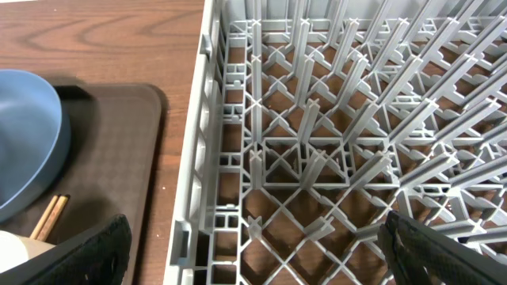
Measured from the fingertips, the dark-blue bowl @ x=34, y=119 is 15 inches away.
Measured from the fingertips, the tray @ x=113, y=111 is 12 inches away.
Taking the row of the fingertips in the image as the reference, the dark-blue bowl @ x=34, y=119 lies above it.
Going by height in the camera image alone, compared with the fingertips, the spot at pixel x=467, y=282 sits lower.
